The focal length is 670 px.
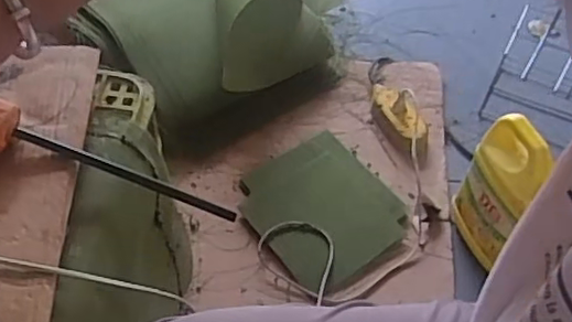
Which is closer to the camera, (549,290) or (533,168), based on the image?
(549,290)

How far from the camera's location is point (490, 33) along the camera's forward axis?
1.230 m

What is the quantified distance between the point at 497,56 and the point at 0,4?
41.83 inches

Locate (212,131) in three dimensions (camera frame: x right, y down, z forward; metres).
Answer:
(-0.116, -0.046, 1.050)

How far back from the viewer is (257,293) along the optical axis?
3.067 ft

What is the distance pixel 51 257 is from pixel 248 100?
535 mm

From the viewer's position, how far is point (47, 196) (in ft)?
2.012

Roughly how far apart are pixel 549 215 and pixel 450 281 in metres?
0.659

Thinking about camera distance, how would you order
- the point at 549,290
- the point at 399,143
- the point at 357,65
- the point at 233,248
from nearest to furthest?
1. the point at 549,290
2. the point at 233,248
3. the point at 399,143
4. the point at 357,65

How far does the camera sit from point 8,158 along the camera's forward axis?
2.086 ft

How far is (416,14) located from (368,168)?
371 millimetres

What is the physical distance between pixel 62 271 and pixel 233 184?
0.475 meters

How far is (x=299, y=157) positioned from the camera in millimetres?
1049

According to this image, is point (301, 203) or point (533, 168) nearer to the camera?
point (533, 168)

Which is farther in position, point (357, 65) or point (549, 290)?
point (357, 65)

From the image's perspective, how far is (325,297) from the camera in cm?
93.1

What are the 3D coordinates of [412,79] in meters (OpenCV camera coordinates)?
(0.218, -0.140, 1.176)

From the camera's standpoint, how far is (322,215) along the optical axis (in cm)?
100.2

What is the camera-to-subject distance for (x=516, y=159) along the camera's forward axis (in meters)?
0.865

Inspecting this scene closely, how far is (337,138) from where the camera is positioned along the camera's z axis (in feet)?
3.632

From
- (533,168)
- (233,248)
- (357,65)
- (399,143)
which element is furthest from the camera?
(357,65)

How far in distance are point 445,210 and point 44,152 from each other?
2.015 feet

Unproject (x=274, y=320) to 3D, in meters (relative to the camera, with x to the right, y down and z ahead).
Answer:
(-0.008, 0.109, 0.456)
